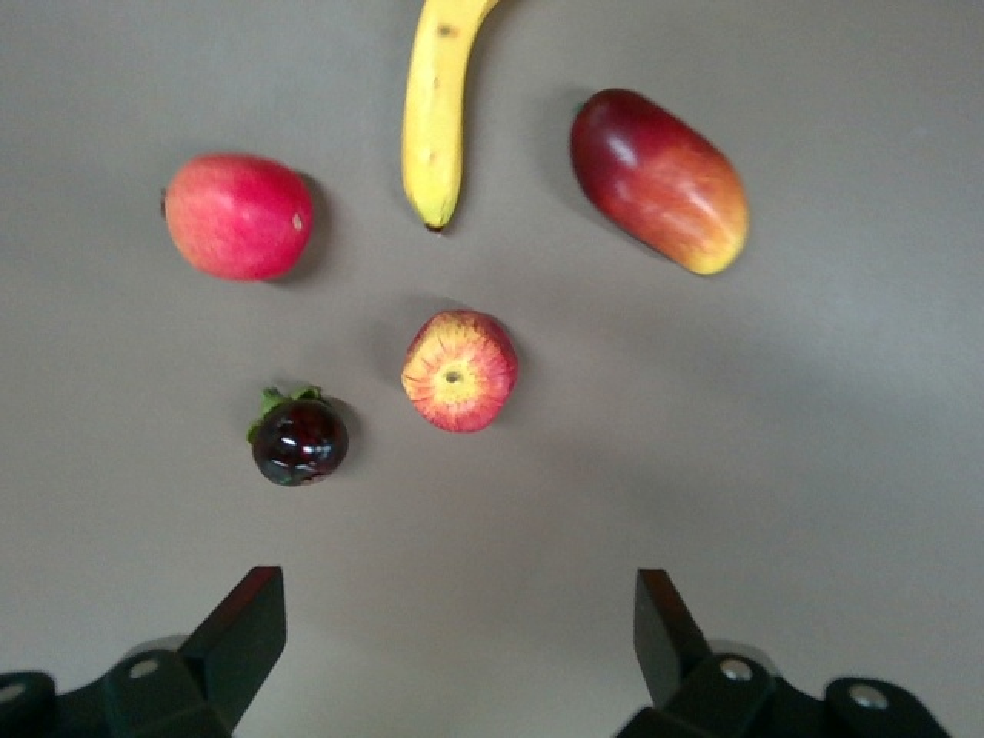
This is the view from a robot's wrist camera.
How far are the tips of the gripper jaws from the fruits @ (460, 372)? In m, please. -> 0.192
